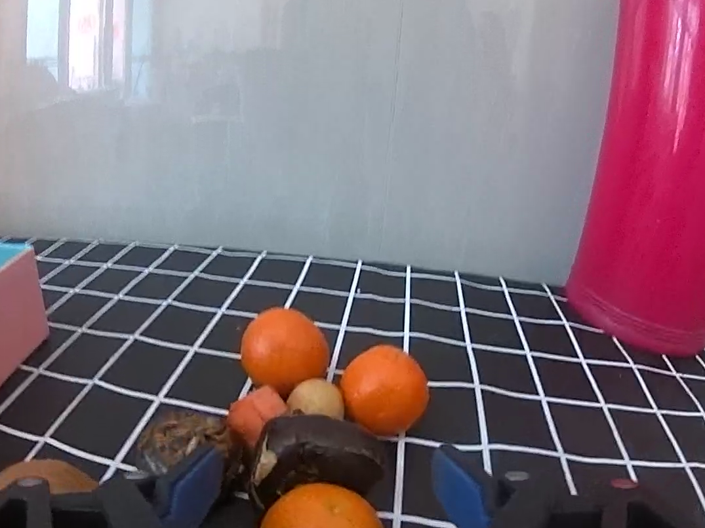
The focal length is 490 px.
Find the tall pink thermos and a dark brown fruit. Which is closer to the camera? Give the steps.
Tall pink thermos: pixel (688, 153), depth ≈ 24.6 cm
Dark brown fruit: pixel (321, 458), depth ≈ 15.3 cm
Compare the depths: 15.3 < 24.6
Closer: dark brown fruit
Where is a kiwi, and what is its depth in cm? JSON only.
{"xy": [69, 477], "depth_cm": 13.0}
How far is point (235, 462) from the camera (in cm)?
17.8
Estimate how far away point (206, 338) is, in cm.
27.9
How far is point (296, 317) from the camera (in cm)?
22.7
